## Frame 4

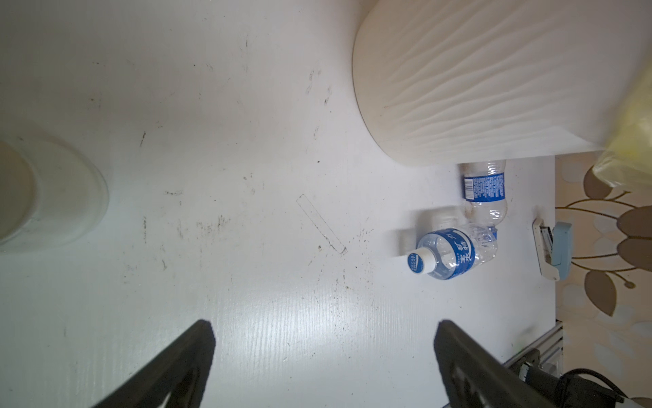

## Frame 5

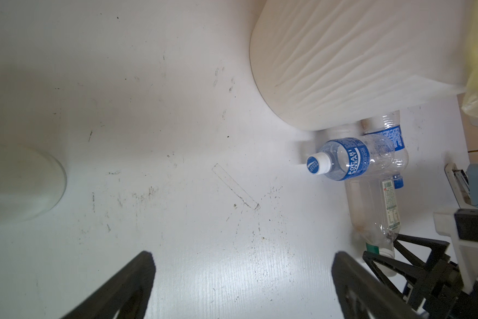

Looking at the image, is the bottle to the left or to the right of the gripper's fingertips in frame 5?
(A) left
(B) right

B

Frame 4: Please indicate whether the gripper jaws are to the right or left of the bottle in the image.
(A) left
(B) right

A

